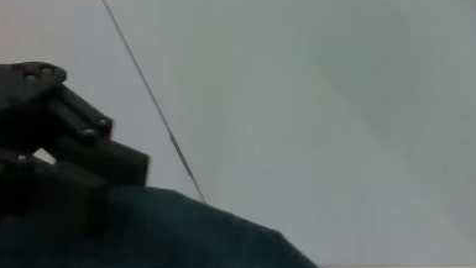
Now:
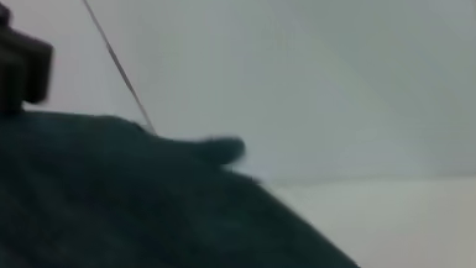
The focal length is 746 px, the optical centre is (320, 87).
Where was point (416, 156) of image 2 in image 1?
[471, 243]
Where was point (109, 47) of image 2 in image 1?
[170, 132]
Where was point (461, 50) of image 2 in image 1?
out of view
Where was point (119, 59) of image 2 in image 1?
[179, 144]
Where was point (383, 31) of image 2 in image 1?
[437, 121]
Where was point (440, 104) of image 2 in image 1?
out of view
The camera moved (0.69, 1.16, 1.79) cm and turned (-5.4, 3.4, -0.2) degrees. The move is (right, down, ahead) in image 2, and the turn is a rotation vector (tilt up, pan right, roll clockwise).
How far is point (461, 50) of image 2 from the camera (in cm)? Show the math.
Same point in image 1: out of view, so can't triangulate
Depth by eye ≈ 43.4 cm
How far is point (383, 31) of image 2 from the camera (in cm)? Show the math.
Same point in image 1: (437, 121)
Lens distortion: small
With the camera's turn undone = (437, 121) rotated by (5.4, -3.4, 0.2) degrees = (392, 51)
Shift in y = 51 − 31 = 20 px
Pixels from centre = 51 − 87 = -36 px
Depth = (focal length × move down − pixels from centre × move ahead) / shift = (746 × 1.16 − (-36) × 1.79) / 20 = (865.36 − (-64.44)) / 20 = 929.8 / 20 = 46.5 cm
